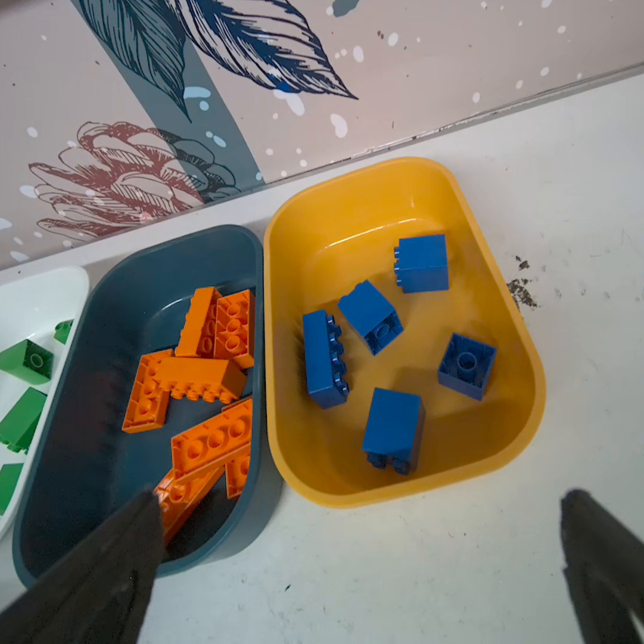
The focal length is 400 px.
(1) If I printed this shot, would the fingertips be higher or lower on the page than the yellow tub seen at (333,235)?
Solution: Lower
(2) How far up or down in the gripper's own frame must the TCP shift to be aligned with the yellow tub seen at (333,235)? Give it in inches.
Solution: Down by 2.0 in
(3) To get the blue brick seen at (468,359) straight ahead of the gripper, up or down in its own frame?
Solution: Down
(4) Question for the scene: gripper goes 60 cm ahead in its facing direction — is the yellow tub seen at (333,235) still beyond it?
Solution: No
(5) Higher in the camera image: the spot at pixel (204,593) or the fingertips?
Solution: The fingertips
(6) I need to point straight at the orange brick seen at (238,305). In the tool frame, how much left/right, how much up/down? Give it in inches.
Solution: Left by 4.2 in / down by 3.7 in
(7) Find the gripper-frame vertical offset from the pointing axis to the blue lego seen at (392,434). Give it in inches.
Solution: Down by 4.2 in
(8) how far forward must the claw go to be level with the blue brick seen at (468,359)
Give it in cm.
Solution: ~16.6 cm
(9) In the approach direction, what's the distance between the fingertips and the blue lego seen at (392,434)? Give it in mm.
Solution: ~123 mm
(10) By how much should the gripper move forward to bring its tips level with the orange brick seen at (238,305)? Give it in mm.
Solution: ~250 mm
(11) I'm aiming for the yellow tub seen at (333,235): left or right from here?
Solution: Left
